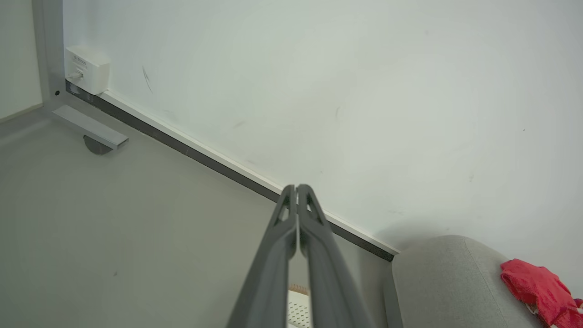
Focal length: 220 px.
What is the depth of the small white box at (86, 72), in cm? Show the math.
Real size ~ 11.1 cm
Opposite edges: (85, 91), (88, 47)
Apparent size = sqrt((88 - 85)**2 + (91 - 47)**2) = 44 px
Distance from the camera = focal length * real size / apparent size = 220 * 11.1 / 44 = 55.5 cm
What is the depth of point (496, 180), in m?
0.610
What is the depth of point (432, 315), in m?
0.508
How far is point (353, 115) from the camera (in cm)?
56.3
